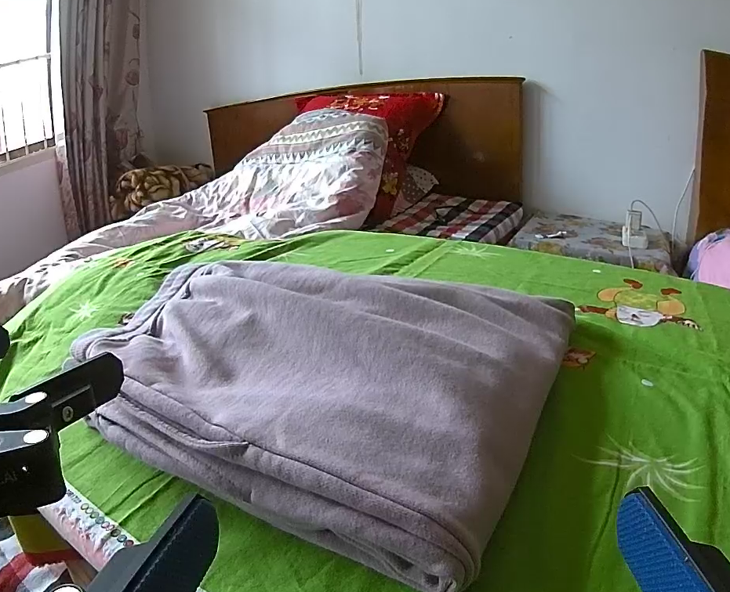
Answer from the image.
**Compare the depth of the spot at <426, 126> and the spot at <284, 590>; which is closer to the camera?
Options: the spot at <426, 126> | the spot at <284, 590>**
the spot at <284, 590>

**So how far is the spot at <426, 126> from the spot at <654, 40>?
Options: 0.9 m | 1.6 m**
0.9 m

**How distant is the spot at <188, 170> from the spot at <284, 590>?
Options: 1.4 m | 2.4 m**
2.4 m

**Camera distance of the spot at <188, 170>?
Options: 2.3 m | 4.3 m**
2.3 m

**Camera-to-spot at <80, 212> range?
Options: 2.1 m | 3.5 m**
2.1 m

